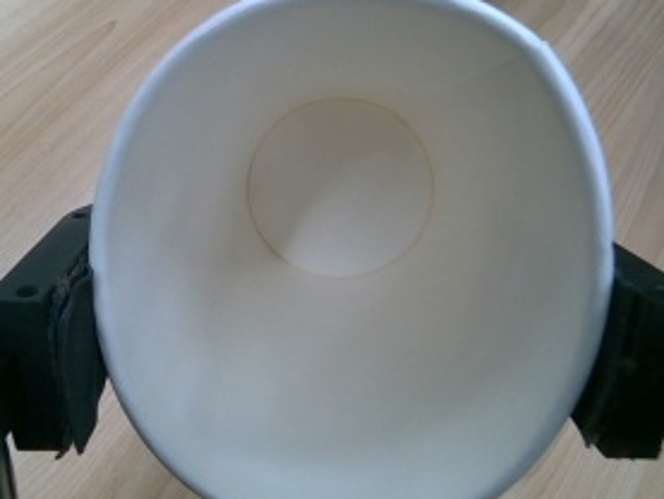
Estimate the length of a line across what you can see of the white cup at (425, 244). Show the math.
Actual size ≈ 7.5 cm
Edge pixels: (92, 244), (610, 244)
Size in the image = 610 − 92 = 518 px
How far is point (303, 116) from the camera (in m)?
0.123
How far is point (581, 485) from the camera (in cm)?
22.8
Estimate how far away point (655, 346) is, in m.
0.068
